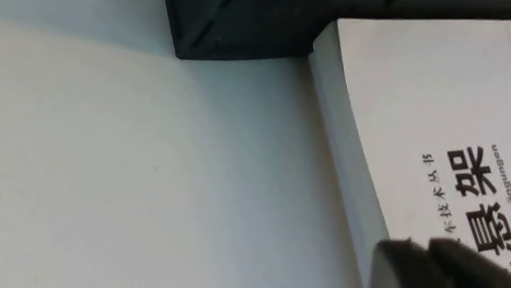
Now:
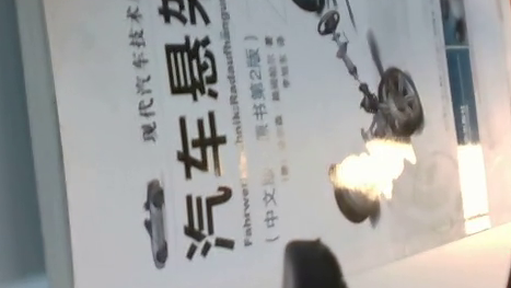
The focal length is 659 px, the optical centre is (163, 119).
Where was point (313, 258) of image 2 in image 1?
on the gripper
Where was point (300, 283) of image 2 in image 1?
on the gripper
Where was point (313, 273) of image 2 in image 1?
on the gripper
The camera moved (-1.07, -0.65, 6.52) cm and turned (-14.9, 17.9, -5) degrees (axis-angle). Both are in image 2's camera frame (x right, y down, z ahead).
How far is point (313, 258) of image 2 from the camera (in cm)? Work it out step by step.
In image 1: it moves with the camera, so can't triangulate
Depth by eye ≈ 10.2 cm
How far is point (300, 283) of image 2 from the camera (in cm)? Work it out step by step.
In image 1: it moves with the camera, so can't triangulate
Depth by eye ≈ 9.4 cm
